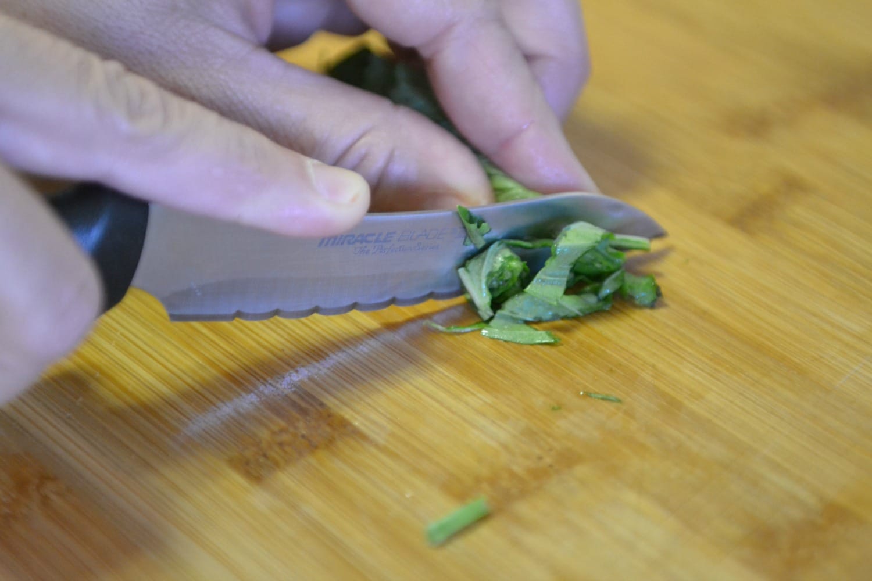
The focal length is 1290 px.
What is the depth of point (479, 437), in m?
0.32
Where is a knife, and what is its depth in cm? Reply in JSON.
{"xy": [303, 266], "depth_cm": 33.1}
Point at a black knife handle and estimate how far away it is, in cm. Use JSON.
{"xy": [106, 233], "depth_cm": 28.8}
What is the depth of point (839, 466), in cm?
31.7
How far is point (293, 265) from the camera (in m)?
0.33
